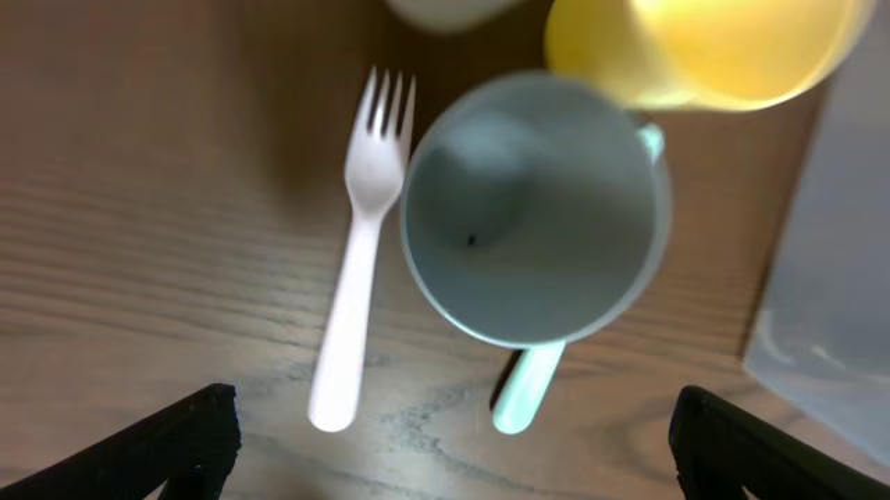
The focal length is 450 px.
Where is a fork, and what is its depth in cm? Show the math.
Position in the image: (378, 146)
Opposite edges: (321, 430), (383, 126)
Size in pixels = sqrt((383 - 321)**2 + (430 - 126)**2) = 310 px
Actual size ~ 14.2 cm
Depth = focal length * actual size / size in pixels = 450 * 14.2 / 310 = 20.6 cm
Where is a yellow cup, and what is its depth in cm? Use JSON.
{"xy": [718, 54], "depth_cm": 15.1}
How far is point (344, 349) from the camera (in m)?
0.20
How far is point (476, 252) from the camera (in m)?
0.20
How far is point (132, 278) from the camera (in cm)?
18.5
